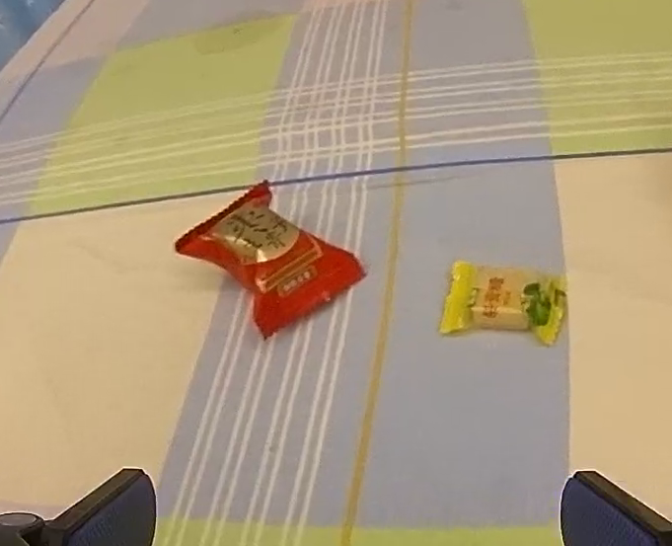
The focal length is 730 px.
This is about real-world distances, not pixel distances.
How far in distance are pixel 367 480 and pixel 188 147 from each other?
0.763ft

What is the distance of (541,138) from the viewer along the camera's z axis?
334 millimetres

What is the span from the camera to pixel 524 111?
13.78 inches

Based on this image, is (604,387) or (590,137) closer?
(604,387)

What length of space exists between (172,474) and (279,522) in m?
0.049

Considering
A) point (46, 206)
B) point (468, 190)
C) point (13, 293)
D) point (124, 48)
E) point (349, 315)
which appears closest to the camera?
point (349, 315)

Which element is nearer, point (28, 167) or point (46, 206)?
point (46, 206)

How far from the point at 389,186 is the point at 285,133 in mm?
76

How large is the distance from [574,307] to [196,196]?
0.199 metres

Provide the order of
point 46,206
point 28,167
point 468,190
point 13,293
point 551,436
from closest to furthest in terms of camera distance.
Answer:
point 551,436
point 468,190
point 13,293
point 46,206
point 28,167

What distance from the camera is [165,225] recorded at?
0.364 meters

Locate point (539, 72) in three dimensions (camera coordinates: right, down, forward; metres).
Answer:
(0.106, -0.106, 0.368)

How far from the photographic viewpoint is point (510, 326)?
269mm

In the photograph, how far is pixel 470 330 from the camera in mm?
273

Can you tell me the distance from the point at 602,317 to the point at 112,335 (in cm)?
20.8

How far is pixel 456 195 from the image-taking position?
0.323 meters

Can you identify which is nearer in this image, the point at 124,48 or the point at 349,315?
the point at 349,315

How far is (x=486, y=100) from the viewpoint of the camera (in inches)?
14.27

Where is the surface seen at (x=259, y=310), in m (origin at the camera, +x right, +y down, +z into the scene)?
(-0.030, 0.014, 0.287)

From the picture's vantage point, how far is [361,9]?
1.514ft

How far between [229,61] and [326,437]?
0.936 feet

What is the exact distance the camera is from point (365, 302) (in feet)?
0.972

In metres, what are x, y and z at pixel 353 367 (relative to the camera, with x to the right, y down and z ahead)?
(0.007, 0.035, 0.276)
